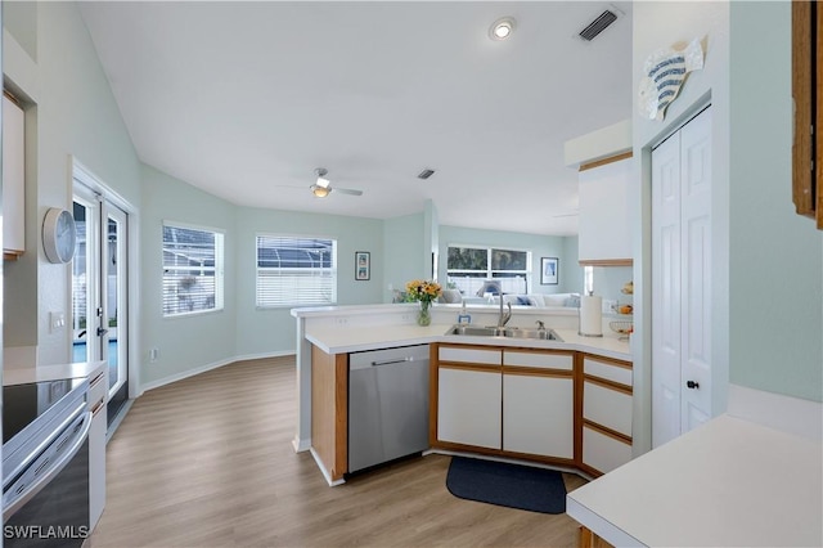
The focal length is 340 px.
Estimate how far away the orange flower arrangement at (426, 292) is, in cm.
304.5
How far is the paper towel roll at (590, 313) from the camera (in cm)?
253.7
